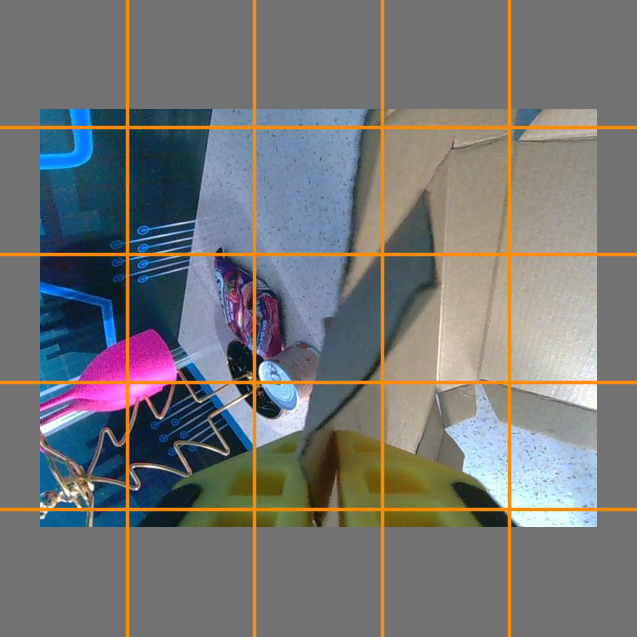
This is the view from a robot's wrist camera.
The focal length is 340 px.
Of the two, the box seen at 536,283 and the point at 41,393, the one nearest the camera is the box seen at 536,283.
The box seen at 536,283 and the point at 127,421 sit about 32.0in from each other.
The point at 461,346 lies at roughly 10.9in from the camera.
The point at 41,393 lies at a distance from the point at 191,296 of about 13.0in.
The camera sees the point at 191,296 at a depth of 26.9in.
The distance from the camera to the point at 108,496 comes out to 26.2in.
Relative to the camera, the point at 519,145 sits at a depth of 7.9in.
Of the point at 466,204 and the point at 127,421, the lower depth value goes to the point at 466,204.
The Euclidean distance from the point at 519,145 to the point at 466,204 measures 1.7in.
